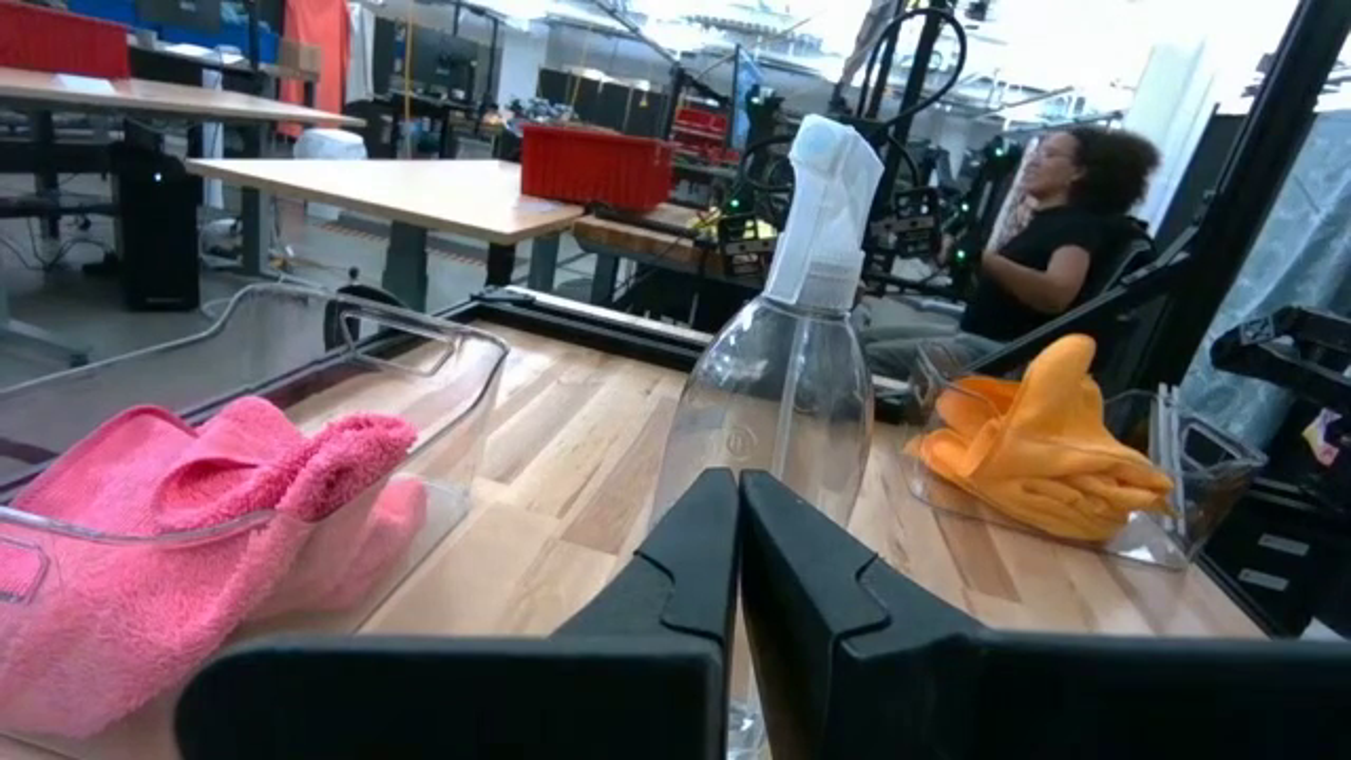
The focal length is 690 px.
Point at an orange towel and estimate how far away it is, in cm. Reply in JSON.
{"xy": [1024, 446], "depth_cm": 55.6}
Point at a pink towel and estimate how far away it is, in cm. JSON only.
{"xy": [119, 613], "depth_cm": 23.4}
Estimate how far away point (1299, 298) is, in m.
2.800
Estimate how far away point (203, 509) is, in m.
0.263
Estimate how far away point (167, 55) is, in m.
3.250
